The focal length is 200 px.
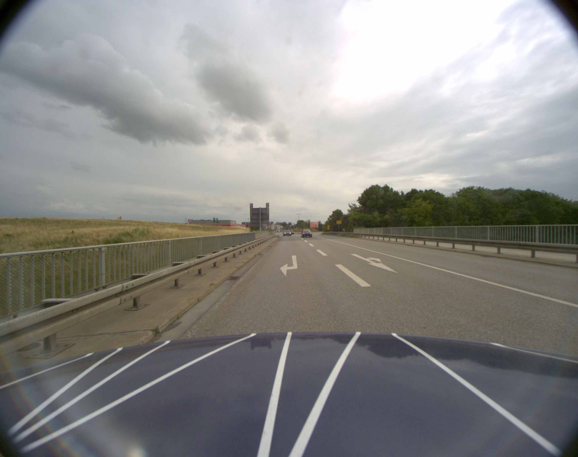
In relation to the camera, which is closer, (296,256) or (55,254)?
(296,256)

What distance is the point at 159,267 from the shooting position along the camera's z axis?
585cm

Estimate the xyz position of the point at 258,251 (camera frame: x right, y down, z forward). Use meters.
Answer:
(-2.24, 1.45, 14.39)

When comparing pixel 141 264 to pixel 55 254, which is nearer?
pixel 141 264

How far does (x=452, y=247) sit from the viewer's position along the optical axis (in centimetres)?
1314

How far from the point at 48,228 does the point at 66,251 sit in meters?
20.6

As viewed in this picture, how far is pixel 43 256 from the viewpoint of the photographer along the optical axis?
28508mm

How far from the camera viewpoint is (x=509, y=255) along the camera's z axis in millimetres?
9381

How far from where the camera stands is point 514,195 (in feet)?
135

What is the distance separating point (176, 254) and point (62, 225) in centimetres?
5850

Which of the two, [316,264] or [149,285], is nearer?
[149,285]

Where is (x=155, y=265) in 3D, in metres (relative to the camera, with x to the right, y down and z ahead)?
(-3.79, 0.99, 5.71)

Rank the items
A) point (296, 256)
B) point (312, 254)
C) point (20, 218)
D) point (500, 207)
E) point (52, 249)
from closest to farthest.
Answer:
1. point (296, 256)
2. point (312, 254)
3. point (52, 249)
4. point (500, 207)
5. point (20, 218)

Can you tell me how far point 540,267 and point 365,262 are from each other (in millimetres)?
5767

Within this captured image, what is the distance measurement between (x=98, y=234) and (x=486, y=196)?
2924 inches

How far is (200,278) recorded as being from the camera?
20.9ft

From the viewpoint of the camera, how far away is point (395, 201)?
4756 centimetres

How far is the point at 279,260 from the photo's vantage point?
1061 centimetres

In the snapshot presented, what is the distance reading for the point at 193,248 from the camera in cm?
798

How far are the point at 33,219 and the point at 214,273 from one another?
70818mm

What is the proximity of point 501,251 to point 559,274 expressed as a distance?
4.30 meters

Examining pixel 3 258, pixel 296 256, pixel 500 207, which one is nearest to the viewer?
pixel 296 256

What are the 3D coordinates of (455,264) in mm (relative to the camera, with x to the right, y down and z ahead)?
(6448, 1315, 7925)
